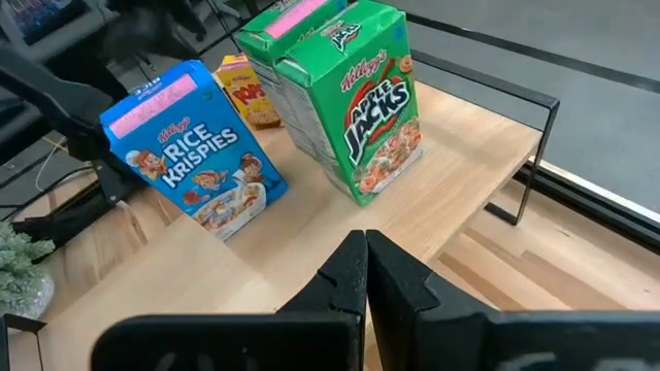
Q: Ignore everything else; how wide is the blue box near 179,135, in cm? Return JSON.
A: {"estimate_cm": 7.1}
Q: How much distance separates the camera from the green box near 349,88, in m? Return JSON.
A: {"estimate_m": 0.192}
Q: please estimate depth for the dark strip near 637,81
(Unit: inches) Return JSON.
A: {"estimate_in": 55.6}
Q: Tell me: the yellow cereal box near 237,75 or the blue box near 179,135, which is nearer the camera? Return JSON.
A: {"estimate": "blue box"}
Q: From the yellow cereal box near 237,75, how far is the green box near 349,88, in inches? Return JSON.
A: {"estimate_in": 14.5}
